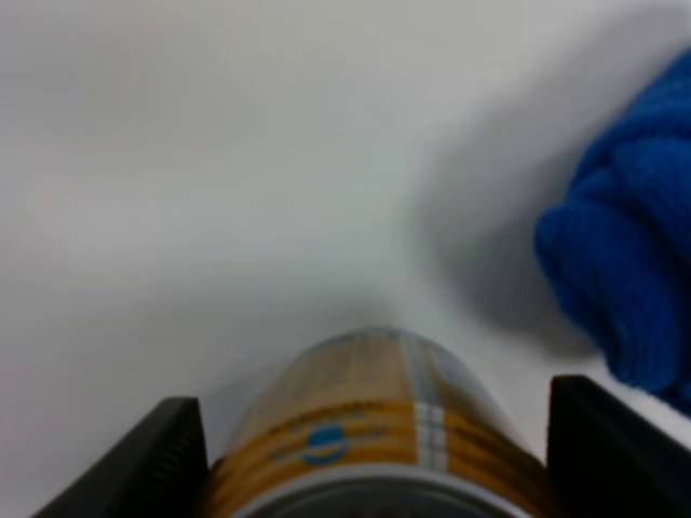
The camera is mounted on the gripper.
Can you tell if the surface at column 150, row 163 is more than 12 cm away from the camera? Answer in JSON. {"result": true}
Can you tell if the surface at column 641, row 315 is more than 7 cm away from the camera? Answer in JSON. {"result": true}
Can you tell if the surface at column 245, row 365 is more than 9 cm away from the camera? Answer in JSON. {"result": true}
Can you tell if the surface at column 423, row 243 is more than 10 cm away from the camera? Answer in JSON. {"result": true}
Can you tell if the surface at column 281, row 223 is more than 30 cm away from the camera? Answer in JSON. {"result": false}
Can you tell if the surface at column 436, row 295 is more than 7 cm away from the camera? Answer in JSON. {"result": true}
